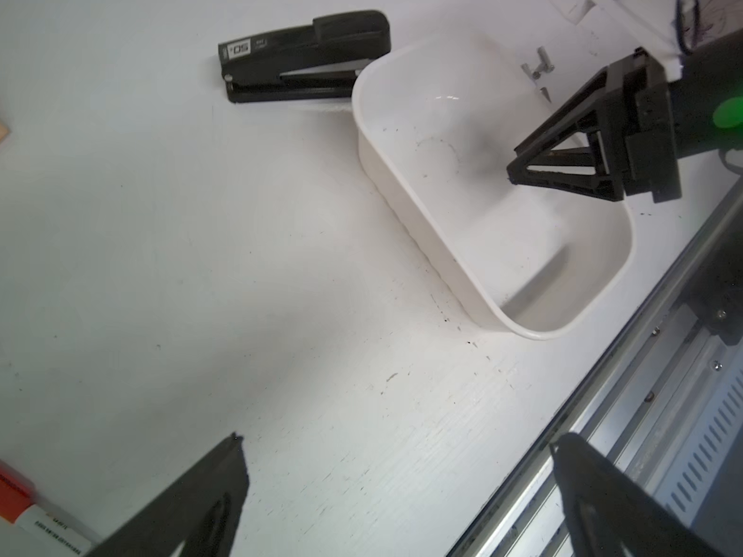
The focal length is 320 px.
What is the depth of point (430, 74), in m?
0.305
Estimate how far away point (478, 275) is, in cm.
29.4
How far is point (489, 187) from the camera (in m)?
0.319
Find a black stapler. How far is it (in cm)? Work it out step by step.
Pixel: (271, 64)
Edge pixels: (222, 74), (390, 48)
Size in the image = √((390 − 222)² + (74 − 48)²) = 170 px
Actual size ≈ 14.5 cm
Distance = focal length × actual size ÷ size in the image = 320 × 14.5 ÷ 170 = 27.3 cm
